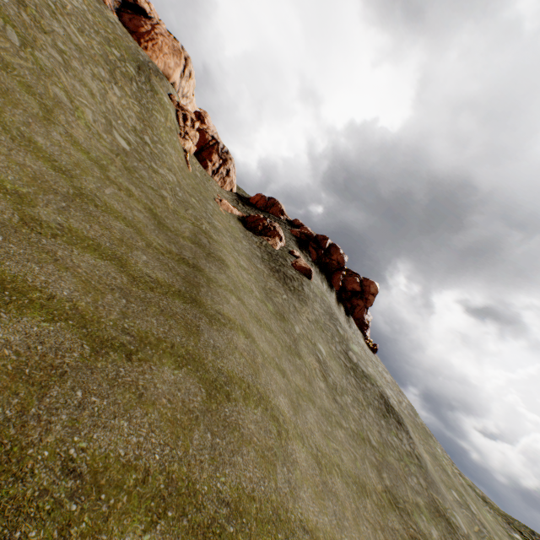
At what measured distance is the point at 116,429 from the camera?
4.96 m

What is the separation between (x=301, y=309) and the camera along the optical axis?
2436cm

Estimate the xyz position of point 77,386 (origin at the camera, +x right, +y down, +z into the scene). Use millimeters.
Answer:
(-3618, 2177, 5066)

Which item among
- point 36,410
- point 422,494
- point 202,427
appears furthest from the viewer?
point 422,494

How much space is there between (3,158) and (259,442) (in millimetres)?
11254

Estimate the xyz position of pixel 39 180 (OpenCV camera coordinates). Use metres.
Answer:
(-7.49, -2.92, 8.77)

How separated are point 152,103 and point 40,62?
13975 mm

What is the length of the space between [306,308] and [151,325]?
19.1 m

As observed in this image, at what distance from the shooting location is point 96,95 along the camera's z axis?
17.3m

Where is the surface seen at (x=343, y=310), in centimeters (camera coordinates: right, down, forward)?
(1130, 614, 4134)

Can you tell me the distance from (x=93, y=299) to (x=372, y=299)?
4606cm

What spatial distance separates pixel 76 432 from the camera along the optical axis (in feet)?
14.8

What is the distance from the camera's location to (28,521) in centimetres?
344

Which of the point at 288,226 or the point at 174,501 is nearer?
the point at 174,501

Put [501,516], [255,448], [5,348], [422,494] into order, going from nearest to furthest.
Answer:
[5,348] < [255,448] < [422,494] < [501,516]

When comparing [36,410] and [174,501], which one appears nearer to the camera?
[36,410]

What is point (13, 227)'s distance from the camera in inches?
267

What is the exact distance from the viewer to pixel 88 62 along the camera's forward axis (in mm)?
18500

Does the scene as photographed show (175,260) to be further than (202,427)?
Yes

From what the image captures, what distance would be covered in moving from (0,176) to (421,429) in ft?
139

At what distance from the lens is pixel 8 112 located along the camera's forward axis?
9.52 m

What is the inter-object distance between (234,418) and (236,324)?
442 centimetres

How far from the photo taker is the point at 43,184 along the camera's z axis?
28.9 ft
